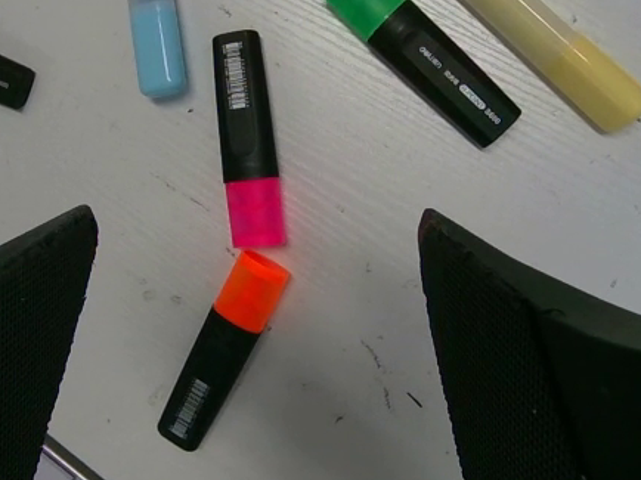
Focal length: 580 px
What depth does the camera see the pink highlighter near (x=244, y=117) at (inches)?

11.0 inches

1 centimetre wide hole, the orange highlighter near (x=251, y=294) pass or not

no

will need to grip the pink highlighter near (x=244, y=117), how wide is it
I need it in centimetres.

2.5 centimetres

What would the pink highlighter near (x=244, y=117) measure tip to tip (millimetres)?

104 millimetres

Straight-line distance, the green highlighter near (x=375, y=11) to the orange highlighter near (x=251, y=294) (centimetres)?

14.5 centimetres

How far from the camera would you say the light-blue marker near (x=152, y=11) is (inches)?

11.3 inches

